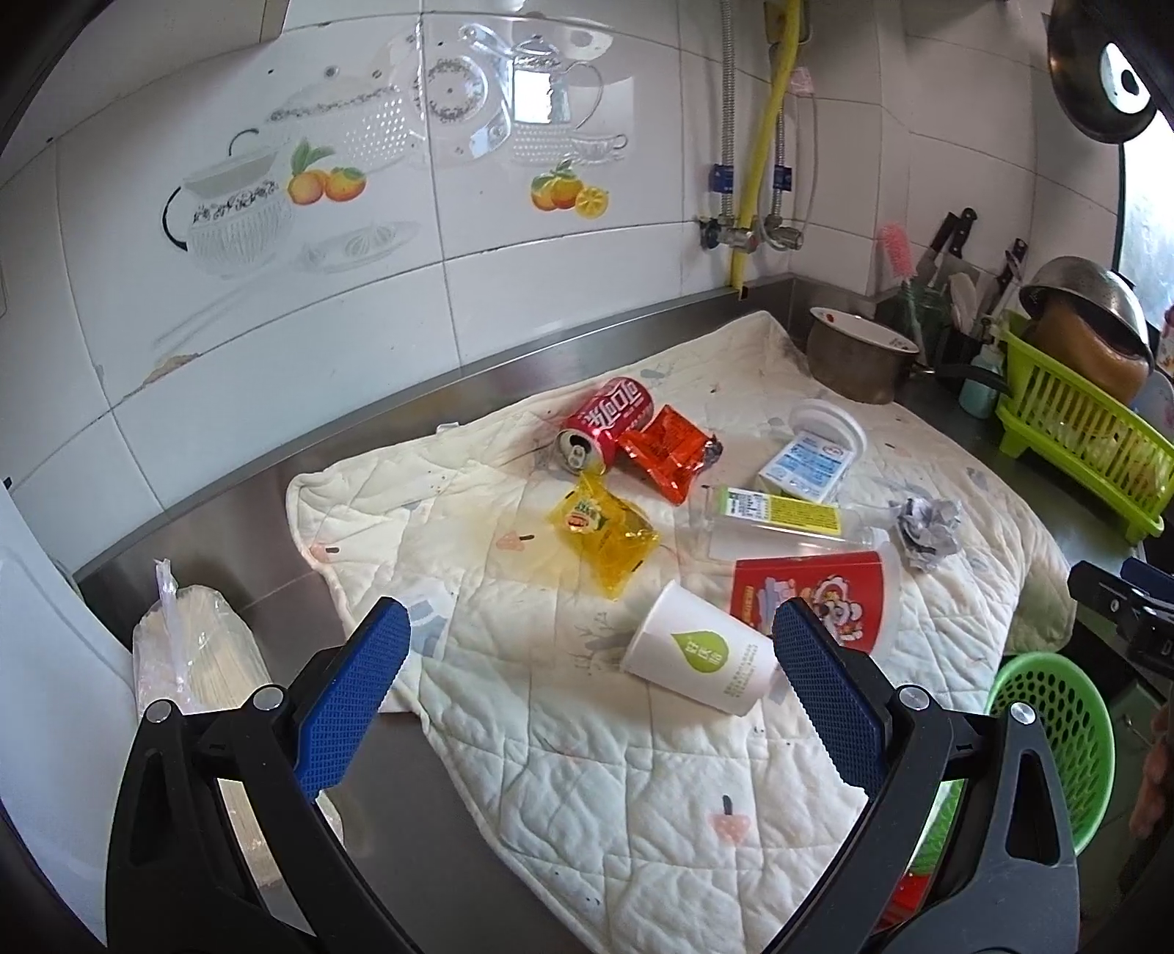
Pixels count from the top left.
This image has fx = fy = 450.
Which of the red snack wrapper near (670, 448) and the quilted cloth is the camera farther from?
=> The red snack wrapper.
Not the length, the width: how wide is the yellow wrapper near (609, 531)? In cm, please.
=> 5.7 centimeters, roughly.
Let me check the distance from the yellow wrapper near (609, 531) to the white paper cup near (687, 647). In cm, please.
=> roughly 11.3 centimeters
